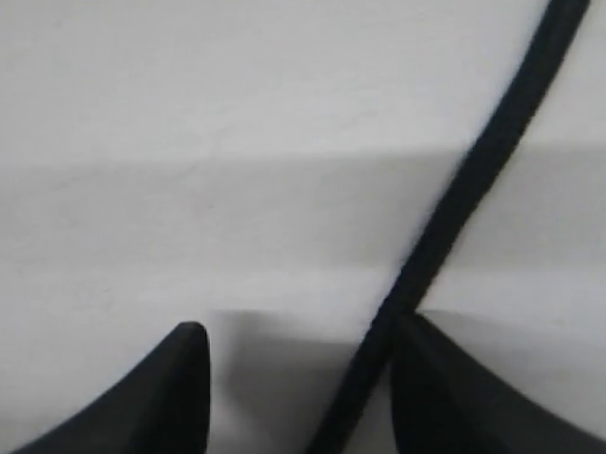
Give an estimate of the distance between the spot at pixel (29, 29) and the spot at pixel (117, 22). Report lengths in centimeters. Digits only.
2.3

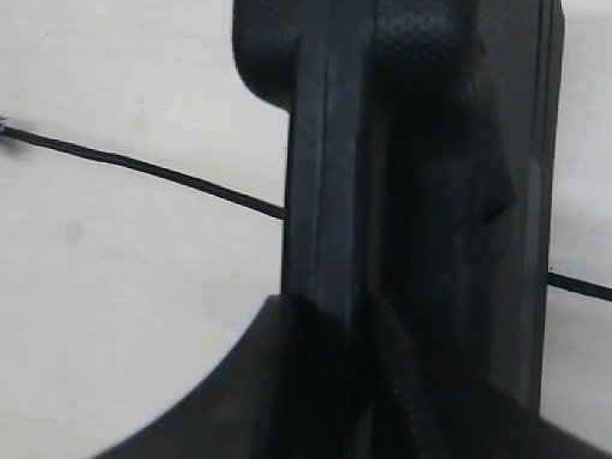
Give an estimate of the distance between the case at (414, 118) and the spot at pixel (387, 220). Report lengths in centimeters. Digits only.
2.0

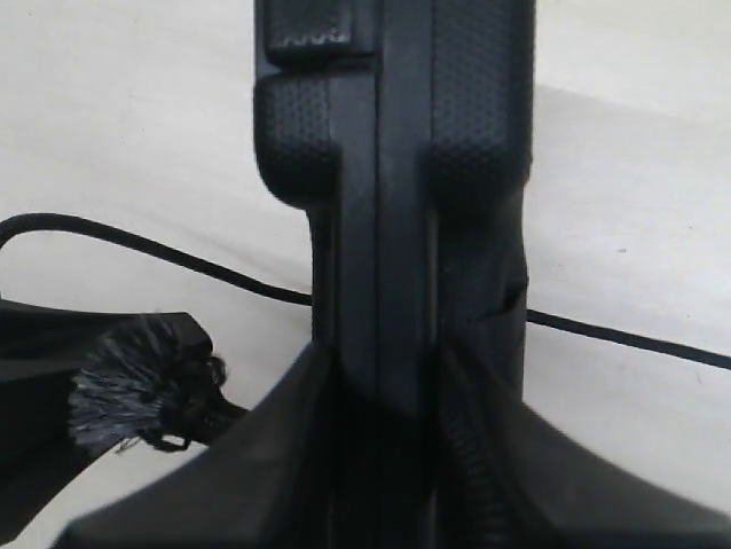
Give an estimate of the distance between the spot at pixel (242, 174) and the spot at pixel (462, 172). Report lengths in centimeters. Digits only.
27.4

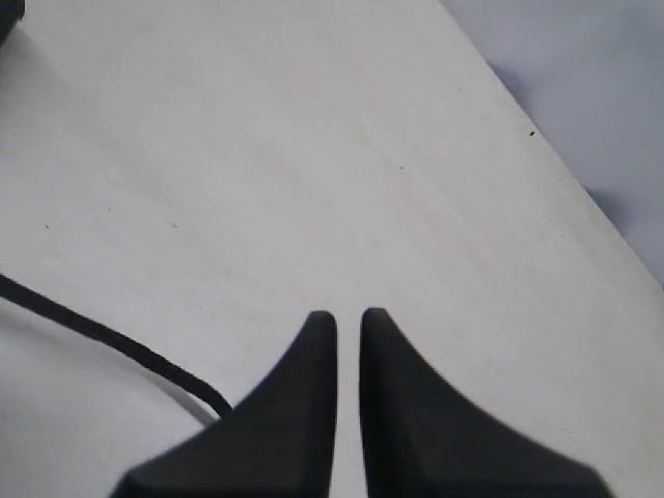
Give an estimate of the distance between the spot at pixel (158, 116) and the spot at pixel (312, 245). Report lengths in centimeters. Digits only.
12.2

